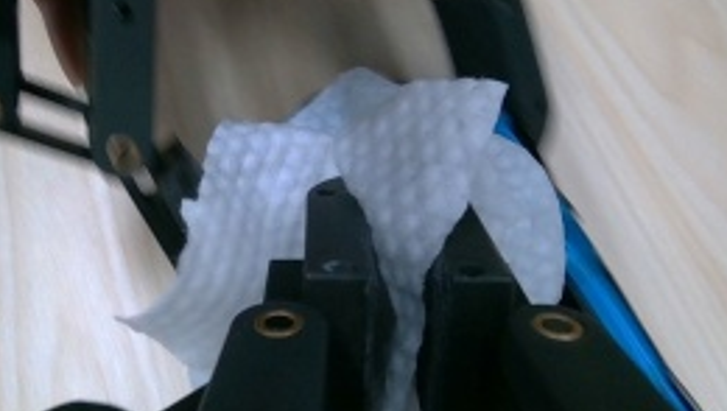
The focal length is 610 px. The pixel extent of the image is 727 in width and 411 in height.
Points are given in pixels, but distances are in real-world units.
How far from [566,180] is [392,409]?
0.094 metres

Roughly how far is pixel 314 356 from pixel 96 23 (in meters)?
0.064

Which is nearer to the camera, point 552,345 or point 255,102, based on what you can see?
point 552,345

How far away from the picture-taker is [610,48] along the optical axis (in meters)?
0.175

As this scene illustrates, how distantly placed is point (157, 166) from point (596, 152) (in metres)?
0.114

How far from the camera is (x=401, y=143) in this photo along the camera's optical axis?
0.280ft

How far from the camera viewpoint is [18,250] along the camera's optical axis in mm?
137

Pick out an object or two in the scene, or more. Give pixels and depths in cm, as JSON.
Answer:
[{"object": "wipe", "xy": [387, 163], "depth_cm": 8.6}]

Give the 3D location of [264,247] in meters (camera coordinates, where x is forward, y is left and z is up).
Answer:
(0.093, 0.015, -0.006)

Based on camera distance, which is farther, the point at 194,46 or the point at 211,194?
the point at 194,46

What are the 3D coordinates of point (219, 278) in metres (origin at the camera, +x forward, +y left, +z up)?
(0.093, 0.022, -0.011)

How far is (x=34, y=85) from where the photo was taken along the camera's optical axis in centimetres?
9.2

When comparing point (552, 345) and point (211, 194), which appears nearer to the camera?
point (552, 345)

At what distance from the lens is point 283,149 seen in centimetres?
9.3

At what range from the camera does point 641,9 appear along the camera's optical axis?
0.181 metres

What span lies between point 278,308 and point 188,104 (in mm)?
100

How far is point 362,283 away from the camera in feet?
0.231

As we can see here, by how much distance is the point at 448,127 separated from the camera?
81 millimetres
